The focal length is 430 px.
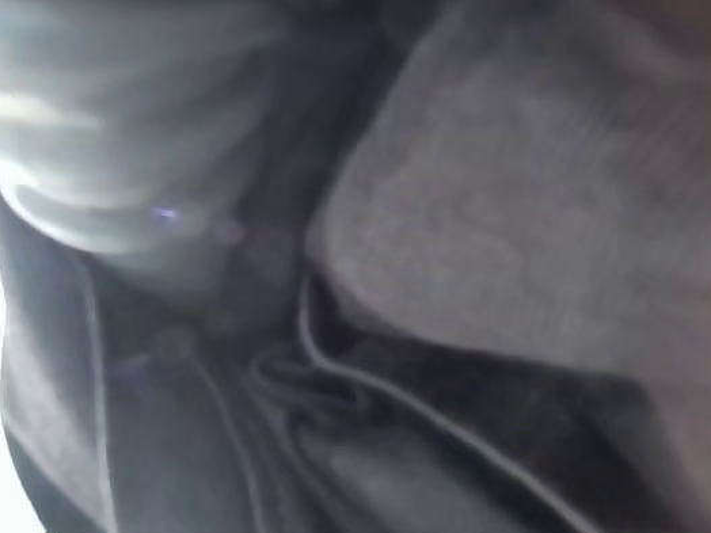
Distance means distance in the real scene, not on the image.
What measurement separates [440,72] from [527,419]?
0.05m

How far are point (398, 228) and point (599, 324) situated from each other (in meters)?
0.03

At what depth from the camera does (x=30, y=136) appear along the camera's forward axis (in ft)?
0.17

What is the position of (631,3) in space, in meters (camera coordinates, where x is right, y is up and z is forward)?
(0.036, 0.034, 0.057)

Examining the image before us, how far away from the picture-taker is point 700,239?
0.06m

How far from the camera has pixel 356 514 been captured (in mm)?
69

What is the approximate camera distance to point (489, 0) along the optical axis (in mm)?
61

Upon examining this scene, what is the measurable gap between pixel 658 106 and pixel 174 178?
67 mm

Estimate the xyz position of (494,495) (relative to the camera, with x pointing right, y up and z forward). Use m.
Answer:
(0.020, -0.033, 0.063)

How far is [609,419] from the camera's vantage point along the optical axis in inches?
2.48

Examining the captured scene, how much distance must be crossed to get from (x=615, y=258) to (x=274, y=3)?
0.06 m

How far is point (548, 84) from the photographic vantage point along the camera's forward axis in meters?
0.06

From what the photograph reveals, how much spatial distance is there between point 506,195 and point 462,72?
1.9 centimetres

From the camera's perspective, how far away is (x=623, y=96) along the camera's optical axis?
6.0 cm

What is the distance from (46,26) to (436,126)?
50mm

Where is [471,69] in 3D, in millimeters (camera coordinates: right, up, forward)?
(17, 28, 63)

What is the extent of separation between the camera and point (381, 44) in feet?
0.22

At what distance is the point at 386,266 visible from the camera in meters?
0.07
